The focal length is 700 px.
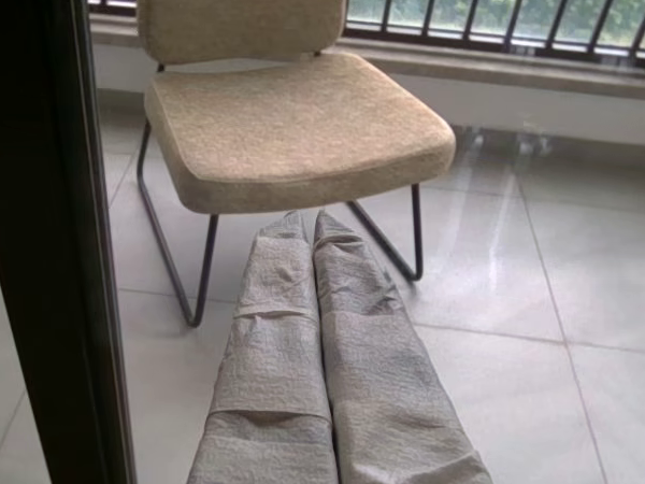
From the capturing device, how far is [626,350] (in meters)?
1.65

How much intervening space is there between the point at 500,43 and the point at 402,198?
0.58m

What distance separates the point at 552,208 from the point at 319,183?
877 millimetres

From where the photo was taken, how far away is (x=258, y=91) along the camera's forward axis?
165.9cm

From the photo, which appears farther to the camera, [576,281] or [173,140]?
[576,281]

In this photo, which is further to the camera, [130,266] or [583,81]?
[583,81]

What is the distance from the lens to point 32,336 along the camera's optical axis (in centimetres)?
69.0

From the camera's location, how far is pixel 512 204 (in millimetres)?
2013

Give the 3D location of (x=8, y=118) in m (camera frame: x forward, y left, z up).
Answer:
(0.540, 0.250, 0.097)

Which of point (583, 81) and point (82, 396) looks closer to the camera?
point (82, 396)

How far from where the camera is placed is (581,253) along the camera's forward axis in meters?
1.89

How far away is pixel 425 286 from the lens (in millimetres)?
1745

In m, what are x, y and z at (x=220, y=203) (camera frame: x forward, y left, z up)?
(1.367, 0.200, 0.068)

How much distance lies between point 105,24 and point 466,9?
103.8 centimetres

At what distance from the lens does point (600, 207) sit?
204.4 cm

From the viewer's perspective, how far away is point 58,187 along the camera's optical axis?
586mm

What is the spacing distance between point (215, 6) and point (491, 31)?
894 millimetres
